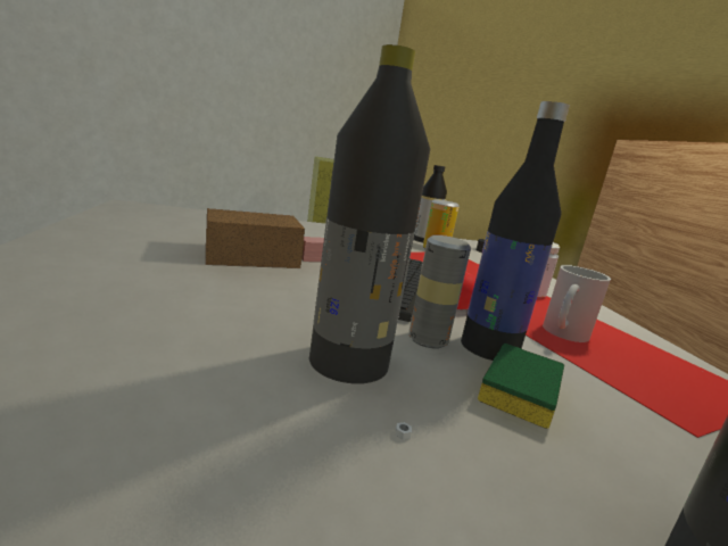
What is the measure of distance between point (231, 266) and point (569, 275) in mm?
526

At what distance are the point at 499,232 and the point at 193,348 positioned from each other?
1.181 ft

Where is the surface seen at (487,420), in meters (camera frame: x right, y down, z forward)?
(0.116, 0.139, 0.392)

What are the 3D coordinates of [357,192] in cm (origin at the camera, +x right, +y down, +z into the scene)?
(-0.5, -7.0, 36.3)

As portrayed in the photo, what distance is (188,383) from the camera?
376mm

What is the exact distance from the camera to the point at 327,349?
41.3cm

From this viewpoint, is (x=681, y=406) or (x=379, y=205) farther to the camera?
(x=681, y=406)

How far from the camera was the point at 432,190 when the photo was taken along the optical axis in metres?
1.069

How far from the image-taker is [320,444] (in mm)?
328

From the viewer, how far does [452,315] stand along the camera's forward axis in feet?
1.669

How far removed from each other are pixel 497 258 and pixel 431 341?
127mm

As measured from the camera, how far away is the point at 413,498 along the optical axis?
0.290 meters

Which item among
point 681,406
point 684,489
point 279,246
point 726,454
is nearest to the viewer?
point 726,454

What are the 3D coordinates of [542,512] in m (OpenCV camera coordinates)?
(0.127, 0.170, 0.296)

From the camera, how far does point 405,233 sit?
0.384 metres

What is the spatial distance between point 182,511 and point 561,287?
0.548 m

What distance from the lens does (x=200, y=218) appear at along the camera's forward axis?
3.246ft

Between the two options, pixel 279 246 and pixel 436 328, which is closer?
pixel 436 328

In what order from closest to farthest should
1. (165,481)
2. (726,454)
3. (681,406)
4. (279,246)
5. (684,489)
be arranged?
1. (726,454)
2. (165,481)
3. (684,489)
4. (681,406)
5. (279,246)

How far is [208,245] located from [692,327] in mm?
1085

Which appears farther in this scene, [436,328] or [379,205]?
[436,328]

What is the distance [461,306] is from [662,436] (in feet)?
0.970

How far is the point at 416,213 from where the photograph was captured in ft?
1.287
